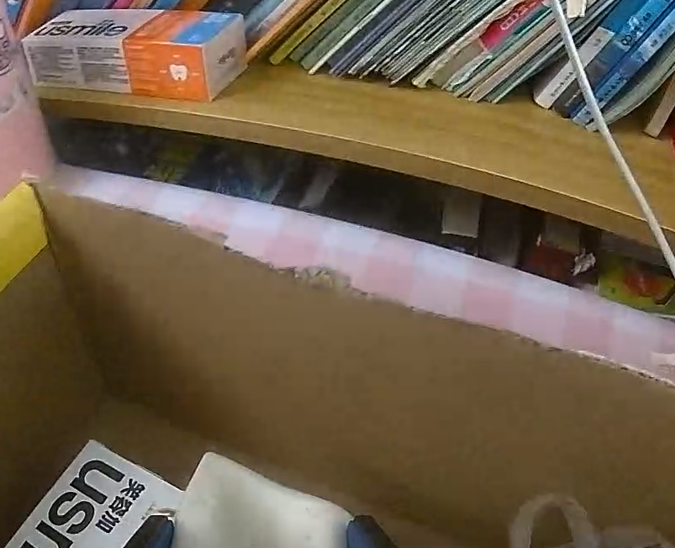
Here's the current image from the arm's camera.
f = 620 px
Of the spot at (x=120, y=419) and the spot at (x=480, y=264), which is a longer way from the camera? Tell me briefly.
Looks like the spot at (x=480, y=264).
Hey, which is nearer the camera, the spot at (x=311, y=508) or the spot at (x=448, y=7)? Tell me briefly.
The spot at (x=311, y=508), I think.
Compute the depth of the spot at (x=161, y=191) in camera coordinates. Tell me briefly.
Around 369 millimetres.
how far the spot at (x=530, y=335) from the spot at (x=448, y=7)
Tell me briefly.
roughly 188 millimetres
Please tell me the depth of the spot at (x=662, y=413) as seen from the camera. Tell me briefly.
The spot at (x=662, y=413) sits about 132 millimetres away.
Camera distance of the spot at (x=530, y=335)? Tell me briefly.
I'd estimate 294 millimetres.
